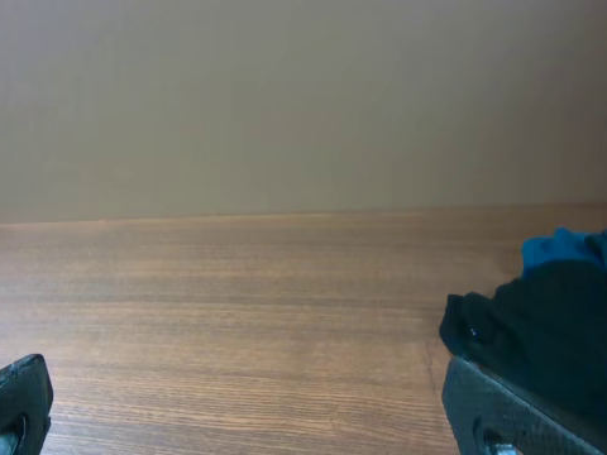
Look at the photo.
**Is the black garment at pixel (554, 334) leftwards compared to the claw?**
No

**How far does the TCP still need to travel forward to reach the level of the black garment at pixel (554, 334)? Tell me briefly.**
Approximately 18.1 cm.

